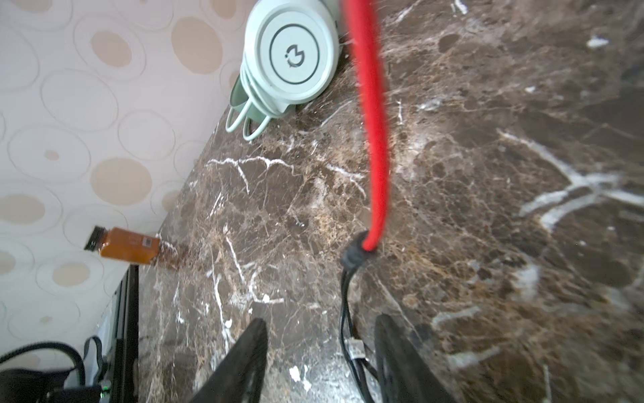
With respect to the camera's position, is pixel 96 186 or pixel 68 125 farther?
pixel 96 186

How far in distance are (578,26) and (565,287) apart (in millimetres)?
134

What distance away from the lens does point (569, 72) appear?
119 millimetres

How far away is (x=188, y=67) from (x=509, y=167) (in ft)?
2.07

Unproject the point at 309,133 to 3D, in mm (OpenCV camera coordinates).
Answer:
(-14, -70, 260)

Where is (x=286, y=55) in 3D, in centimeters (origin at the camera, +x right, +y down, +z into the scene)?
(-3.6, -13.7, 23.2)

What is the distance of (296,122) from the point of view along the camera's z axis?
0.944ft

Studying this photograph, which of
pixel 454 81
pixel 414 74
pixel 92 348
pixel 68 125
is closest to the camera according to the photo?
pixel 454 81

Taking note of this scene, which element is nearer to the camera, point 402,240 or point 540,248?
point 540,248

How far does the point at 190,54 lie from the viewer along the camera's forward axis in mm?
517

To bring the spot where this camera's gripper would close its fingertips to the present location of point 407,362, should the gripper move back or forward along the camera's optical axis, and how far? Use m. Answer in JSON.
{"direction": "back", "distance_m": 0.027}

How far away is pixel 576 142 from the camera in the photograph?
107 millimetres

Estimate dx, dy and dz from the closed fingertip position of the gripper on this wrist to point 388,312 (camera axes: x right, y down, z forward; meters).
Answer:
(0.041, 0.013, 0.039)

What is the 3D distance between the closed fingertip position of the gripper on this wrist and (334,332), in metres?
0.07

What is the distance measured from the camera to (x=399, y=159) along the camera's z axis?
6.60 inches

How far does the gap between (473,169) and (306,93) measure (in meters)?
0.19

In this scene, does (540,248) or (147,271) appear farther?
(147,271)

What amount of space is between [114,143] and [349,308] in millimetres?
598

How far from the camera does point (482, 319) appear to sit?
0.11 m

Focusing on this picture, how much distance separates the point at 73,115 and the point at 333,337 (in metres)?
0.61

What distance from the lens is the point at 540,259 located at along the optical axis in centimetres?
10.1

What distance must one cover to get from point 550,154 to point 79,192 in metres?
0.72

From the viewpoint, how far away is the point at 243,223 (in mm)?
283

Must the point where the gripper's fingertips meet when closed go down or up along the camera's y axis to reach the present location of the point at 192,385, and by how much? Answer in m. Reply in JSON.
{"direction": "down", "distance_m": 0.127}

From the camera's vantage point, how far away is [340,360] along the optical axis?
141mm

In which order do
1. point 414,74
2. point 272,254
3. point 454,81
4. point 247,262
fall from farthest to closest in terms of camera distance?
1. point 247,262
2. point 272,254
3. point 414,74
4. point 454,81

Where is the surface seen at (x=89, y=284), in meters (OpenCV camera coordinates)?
(-0.547, 0.190, 0.532)
